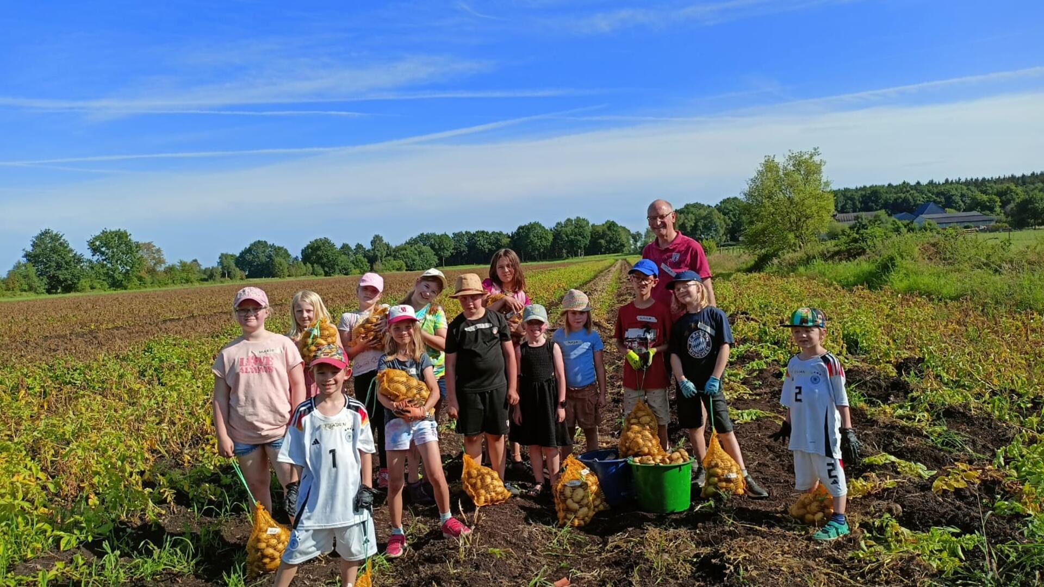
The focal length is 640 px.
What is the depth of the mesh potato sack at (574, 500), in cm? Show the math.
Edges: (574, 479), (574, 526)
True size ~ 33.9 cm
Apparent size = 526 - 479 = 47 px
Distance from the camera = focal length * true size / apparent size = 640 * 33.9 / 47 = 461.6 cm
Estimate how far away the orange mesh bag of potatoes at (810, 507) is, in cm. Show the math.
Edges: (824, 485), (792, 517)
True size ~ 29.8 cm
Apparent size = sqrt((824 - 792)**2 + (517 - 485)**2) = 45 px
Distance from the camera = focal length * true size / apparent size = 640 * 29.8 / 45 = 423.8 cm
